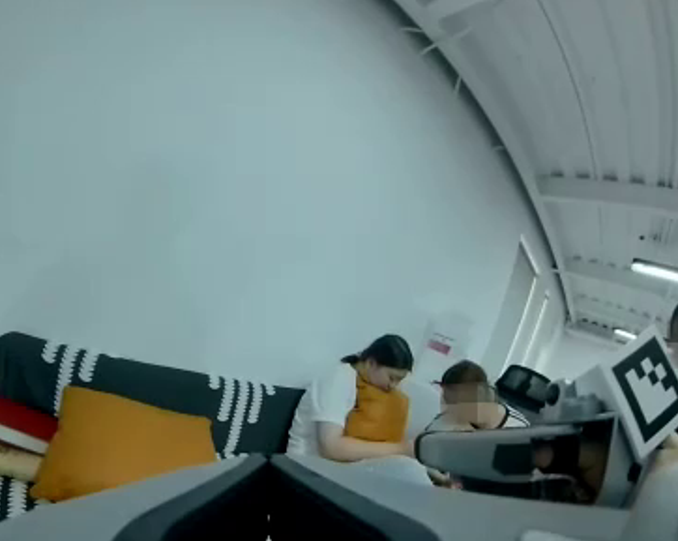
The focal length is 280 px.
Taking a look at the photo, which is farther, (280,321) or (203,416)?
(280,321)

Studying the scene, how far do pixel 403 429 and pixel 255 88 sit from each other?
1532 mm

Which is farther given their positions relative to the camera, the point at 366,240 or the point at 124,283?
the point at 366,240

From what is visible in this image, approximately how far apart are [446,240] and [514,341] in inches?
107.61

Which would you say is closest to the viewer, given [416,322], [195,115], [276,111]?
[195,115]

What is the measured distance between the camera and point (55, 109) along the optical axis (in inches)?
21.59

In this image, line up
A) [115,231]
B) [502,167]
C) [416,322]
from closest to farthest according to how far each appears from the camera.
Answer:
[115,231] → [416,322] → [502,167]

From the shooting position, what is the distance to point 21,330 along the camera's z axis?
0.522 m

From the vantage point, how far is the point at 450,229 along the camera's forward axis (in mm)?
1931

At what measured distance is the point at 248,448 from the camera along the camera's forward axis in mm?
968

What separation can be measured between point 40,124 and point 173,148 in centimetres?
44.1

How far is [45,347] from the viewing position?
1.820 ft

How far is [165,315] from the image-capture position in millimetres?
849

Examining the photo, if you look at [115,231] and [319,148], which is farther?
[319,148]

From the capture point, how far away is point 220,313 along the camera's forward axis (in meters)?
0.984

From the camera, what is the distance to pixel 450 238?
76.48 inches

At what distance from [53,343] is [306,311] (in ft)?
3.271

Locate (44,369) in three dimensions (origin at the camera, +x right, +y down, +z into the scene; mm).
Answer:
(-877, 274, 520)

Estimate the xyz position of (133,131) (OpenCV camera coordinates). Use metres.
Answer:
(-0.625, -0.482, 0.730)

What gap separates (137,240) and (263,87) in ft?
2.494

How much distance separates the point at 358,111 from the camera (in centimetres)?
133.3

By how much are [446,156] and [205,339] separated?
5.878 ft

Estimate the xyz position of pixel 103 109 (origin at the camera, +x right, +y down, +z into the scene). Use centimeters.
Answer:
(-69.4, -55.4, 65.4)
